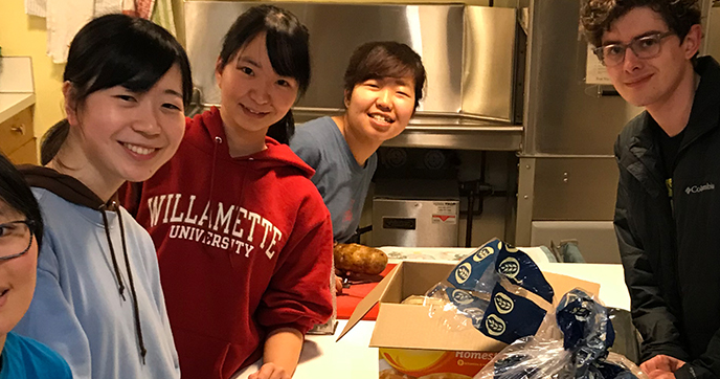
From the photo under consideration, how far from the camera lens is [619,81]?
1687 millimetres

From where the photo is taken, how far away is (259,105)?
1661 mm

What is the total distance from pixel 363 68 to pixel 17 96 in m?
2.27

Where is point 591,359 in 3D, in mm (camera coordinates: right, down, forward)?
(287, 210, 1095)

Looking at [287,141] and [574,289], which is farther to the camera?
[287,141]

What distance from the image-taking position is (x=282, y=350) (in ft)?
5.28

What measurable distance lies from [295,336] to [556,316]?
0.65 m

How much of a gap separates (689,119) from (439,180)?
2099 millimetres

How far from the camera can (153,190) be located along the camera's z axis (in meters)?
1.68

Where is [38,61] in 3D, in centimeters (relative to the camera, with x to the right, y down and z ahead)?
(-142, -57, 394)

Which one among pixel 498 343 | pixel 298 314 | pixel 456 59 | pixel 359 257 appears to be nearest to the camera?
pixel 498 343

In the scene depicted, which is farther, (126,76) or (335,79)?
(335,79)

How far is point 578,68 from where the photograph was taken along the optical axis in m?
3.32

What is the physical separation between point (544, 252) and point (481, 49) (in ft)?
5.49

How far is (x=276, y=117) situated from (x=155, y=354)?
540mm

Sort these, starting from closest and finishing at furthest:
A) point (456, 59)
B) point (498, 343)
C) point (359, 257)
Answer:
1. point (498, 343)
2. point (359, 257)
3. point (456, 59)

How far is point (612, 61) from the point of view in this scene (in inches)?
65.8

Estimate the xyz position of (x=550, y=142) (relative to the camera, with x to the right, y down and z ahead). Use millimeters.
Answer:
(755, -185, 3457)

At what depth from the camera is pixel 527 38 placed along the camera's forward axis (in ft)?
10.9

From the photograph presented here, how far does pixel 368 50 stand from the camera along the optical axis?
2192 mm

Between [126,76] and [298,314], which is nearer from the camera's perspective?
[126,76]

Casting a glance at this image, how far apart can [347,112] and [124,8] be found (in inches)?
75.4

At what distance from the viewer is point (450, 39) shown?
3.79m
